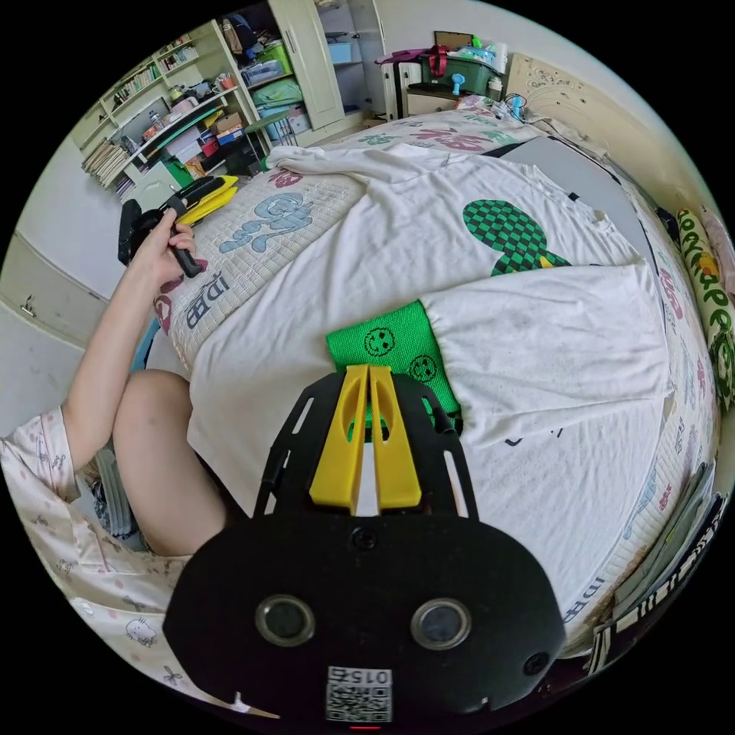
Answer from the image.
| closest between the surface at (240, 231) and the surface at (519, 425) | surface at (519, 425) |
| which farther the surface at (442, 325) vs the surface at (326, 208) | surface at (326, 208) |
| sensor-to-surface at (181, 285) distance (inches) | 20.9 |
